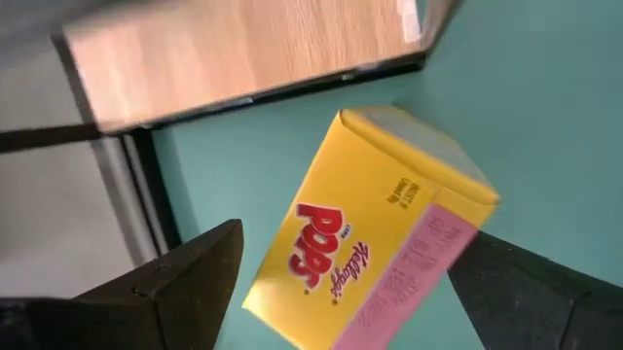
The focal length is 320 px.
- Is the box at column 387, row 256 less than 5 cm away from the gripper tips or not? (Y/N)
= Y
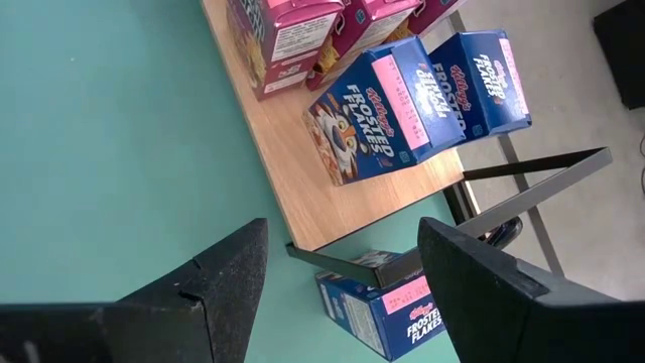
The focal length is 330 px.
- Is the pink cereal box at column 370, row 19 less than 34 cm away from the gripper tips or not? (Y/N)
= Y
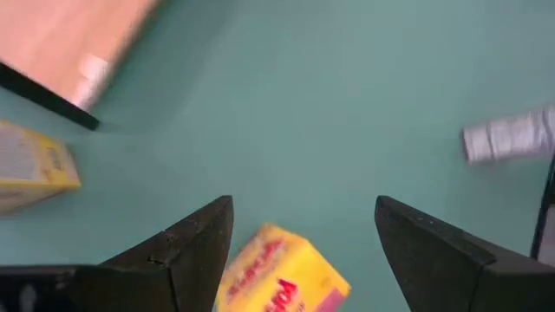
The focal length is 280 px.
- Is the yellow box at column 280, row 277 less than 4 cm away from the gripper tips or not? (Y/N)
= N
